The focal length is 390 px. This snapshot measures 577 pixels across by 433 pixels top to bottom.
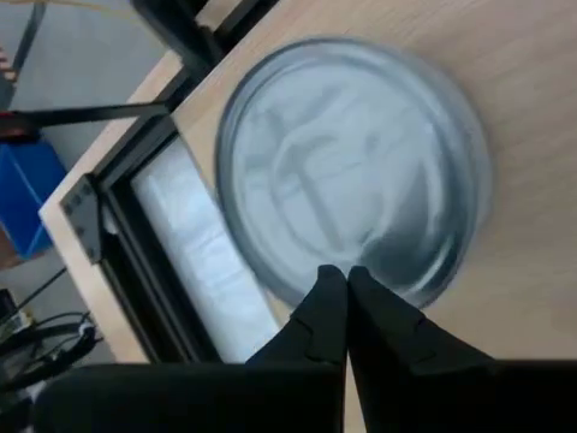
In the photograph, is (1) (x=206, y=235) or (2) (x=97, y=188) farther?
(2) (x=97, y=188)

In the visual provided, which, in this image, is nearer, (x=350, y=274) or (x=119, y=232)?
(x=350, y=274)

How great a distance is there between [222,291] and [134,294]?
89 mm

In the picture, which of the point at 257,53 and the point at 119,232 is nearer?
the point at 257,53

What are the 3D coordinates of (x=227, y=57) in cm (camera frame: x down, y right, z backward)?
(-8.2, -3.1, -20.1)

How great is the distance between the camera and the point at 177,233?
0.934 feet

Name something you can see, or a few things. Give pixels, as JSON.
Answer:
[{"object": "silver-topped tin", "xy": [351, 168]}]

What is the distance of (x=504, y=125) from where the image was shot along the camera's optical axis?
0.133 m

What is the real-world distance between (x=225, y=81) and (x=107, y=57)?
129.2 centimetres

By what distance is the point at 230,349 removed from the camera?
0.942ft

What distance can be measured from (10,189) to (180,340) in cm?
181.7

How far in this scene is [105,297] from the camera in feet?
1.151

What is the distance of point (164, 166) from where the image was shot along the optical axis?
0.271 metres

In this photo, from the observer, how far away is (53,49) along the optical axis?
4.786 ft

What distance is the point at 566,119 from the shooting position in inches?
4.79

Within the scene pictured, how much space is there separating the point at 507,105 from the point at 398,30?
0.049 m

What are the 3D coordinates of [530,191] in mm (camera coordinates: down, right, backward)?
(-9, 87, -134)

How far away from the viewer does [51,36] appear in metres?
1.439
